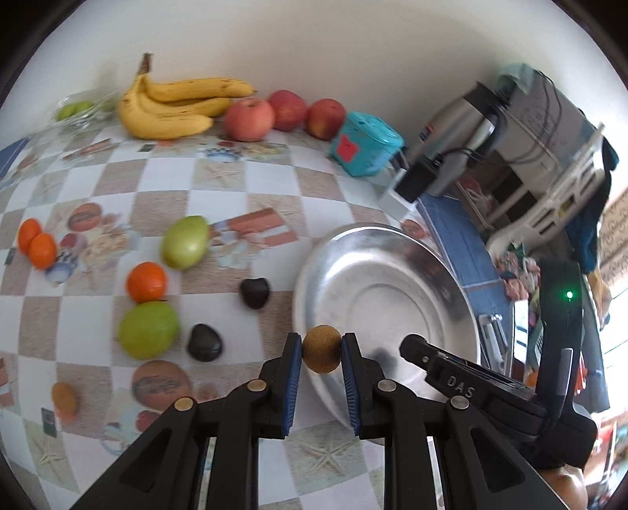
the spot at (241, 336)/the spot at (394, 247) farther from lens	the spot at (394, 247)
the spot at (249, 258)/the spot at (473, 300) farther from lens	the spot at (473, 300)
the spot at (219, 166)/the spot at (286, 291) farther from lens	the spot at (219, 166)
range the spot at (394, 247) to the spot at (249, 258)	16.6 cm
the spot at (241, 336) → the spot at (286, 291) length	5.9 cm
depth reading for the spot at (271, 144)	31.6 cm
the spot at (219, 166) / the spot at (271, 144) distance	10.1 cm
